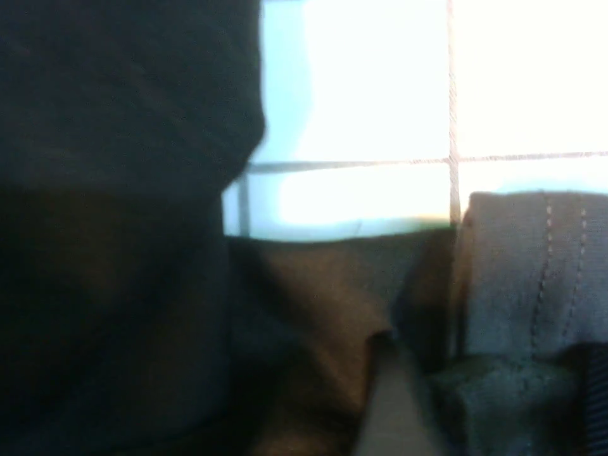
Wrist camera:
Input: how far away is pixel (491, 220) from the camera in this shot
Answer in metres. Number only.
Output: 0.113
Input: how far away is pixel (260, 430) from the camera in this shot
Answer in metres. Number only.
Output: 0.108
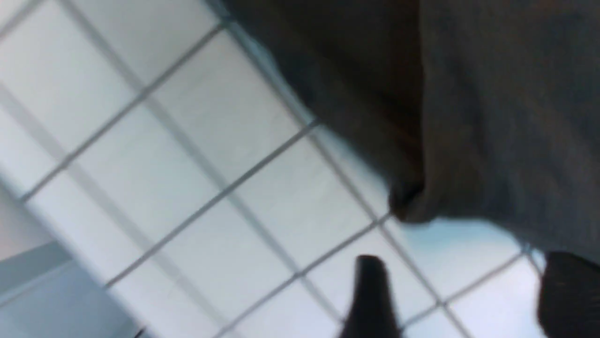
Input: how far away is pixel (250, 291) from the camera in this shot
Answer in metres. Number only.
Output: 0.196
Input: how far away is pixel (587, 71) from the camera in this shot
Answer in metres. Number only.
Output: 0.155
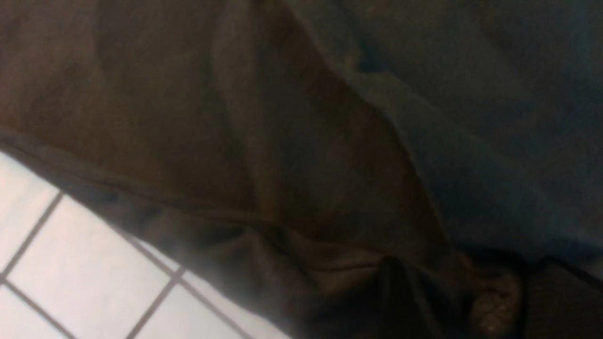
Input: how far away is pixel (156, 139) from the camera in this shot
Answer in metres. Number only.
Output: 0.137
Input: how far away is pixel (151, 85) from the camera in this shot
Answer in metres. Number only.
Output: 0.137
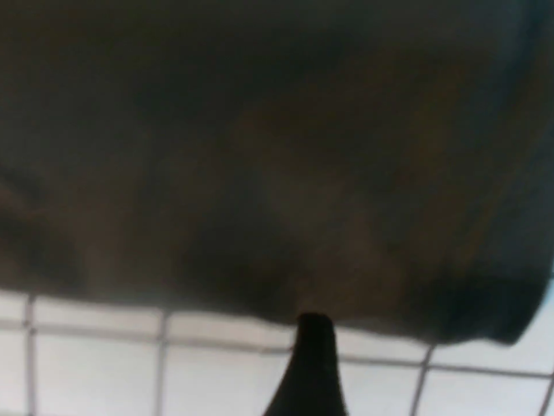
Input: how far away is pixel (347, 103) from the camera in this shot
Answer in metres. Number only.
Output: 0.157
Input: how far away is pixel (269, 59) from the camera in this shot
Answer in metres. Number only.
Output: 0.153
